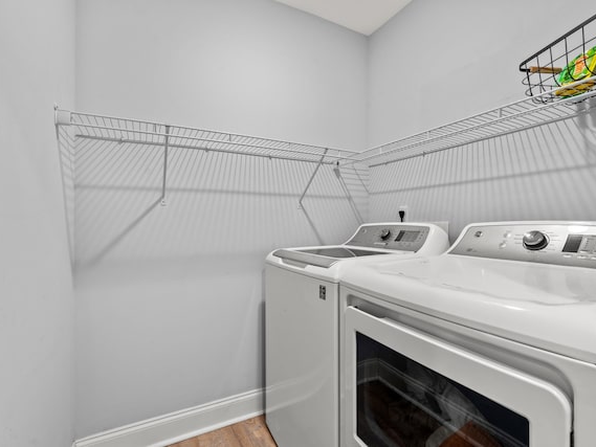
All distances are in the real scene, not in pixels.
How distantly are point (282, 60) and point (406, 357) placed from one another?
1.79 m

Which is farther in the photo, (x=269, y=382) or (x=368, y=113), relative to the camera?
(x=368, y=113)

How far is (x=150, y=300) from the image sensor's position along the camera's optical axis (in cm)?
144

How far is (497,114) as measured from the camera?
126cm

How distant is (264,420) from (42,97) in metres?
1.80

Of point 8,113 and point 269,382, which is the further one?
point 269,382

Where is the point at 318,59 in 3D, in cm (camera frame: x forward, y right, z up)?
(192, 15, 113)

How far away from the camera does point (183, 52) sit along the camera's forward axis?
4.97 feet

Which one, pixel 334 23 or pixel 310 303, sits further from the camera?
pixel 334 23

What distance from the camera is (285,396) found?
1329 mm

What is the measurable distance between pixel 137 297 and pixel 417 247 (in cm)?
139

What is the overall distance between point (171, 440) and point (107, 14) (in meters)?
2.12

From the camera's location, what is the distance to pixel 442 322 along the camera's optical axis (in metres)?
0.62

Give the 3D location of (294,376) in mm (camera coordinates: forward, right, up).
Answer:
(1246, -12, -676)

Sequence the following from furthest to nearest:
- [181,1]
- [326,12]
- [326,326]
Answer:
[326,12]
[181,1]
[326,326]

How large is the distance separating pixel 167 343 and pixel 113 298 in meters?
0.35

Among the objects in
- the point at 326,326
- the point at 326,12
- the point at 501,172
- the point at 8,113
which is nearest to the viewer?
the point at 8,113

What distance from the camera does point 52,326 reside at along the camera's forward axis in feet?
3.22

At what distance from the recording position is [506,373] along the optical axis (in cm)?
50

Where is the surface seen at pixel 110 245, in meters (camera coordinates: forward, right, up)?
(1.36, -0.89, -0.10)

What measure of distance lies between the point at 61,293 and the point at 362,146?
1.93 metres

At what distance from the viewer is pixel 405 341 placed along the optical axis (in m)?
0.69

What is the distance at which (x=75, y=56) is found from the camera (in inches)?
50.9
